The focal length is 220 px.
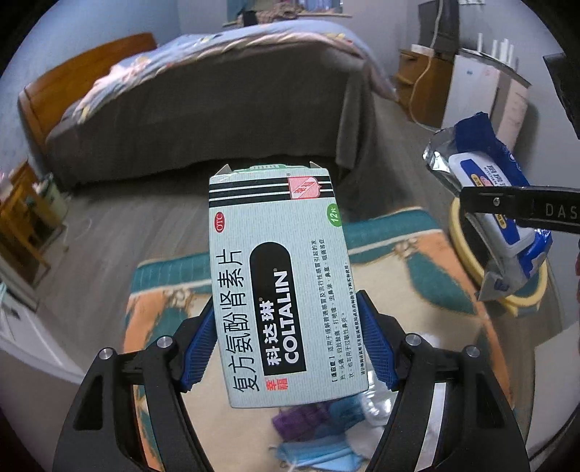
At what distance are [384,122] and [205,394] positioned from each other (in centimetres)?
146.3

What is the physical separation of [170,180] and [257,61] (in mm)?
639

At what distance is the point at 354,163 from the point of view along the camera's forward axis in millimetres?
610

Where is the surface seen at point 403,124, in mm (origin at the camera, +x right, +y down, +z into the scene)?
(710, -724, 1136)

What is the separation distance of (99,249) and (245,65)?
0.844 m

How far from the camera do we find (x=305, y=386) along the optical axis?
89 millimetres

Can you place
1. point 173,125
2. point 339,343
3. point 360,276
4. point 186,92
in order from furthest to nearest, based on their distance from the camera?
point 173,125, point 186,92, point 360,276, point 339,343

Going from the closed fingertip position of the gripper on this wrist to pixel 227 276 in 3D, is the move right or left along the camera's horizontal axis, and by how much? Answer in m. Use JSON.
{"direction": "left", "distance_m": 0.030}

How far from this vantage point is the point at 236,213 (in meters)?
0.118

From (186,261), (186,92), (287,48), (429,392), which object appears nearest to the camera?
(429,392)

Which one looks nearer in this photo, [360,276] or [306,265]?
[306,265]

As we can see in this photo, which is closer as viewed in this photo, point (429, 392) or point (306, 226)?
point (429, 392)

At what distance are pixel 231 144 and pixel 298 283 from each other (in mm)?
673

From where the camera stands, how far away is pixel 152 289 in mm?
277

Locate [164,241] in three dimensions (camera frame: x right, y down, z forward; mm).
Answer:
(-414, 7, 649)

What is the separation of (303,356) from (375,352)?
0.033 meters

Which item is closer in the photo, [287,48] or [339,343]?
[339,343]

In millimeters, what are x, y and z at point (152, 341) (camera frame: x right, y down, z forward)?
(-184, 135, 233)

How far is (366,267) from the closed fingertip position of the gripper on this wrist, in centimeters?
18.5

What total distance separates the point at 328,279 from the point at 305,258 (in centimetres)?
1.6

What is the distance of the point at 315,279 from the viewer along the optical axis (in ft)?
0.358

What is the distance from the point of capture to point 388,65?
2.021 metres

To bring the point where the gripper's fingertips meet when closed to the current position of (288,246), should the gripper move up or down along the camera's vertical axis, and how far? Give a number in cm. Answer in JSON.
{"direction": "up", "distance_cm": 3.1}

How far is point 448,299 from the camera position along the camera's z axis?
23.7 centimetres

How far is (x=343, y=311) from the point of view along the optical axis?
104mm

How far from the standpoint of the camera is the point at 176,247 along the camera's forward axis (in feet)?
2.069

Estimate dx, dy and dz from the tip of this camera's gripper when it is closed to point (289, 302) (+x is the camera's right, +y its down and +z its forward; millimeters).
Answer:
(0, -5, -28)
